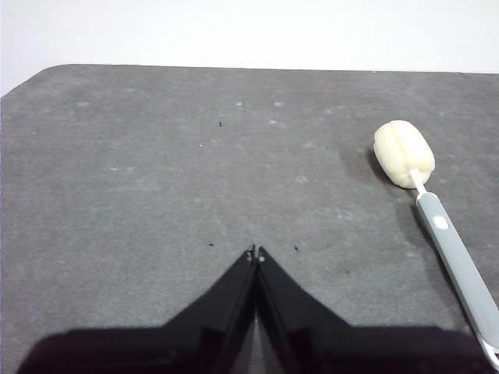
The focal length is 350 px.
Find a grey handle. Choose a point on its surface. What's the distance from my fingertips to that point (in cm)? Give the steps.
Where the fingertips would meet: pixel (255, 258), depth ~ 13.3 cm
Grey handle: pixel (477, 300), depth ~ 24.8 cm
Ahead = object depth - fingertip depth = 24.8 - 13.3 = 11.5 cm
Right of the fingertips ~ 15.5 cm
Down from the fingertips ~ 5.2 cm
Total distance = sqrt(ahead**2 + right**2 + down**2) = sqrt(11.5**2 + 15.5**2 + 5.2**2) = 20.0 cm
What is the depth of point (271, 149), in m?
0.441
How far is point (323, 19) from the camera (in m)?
0.664
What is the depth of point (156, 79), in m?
0.633
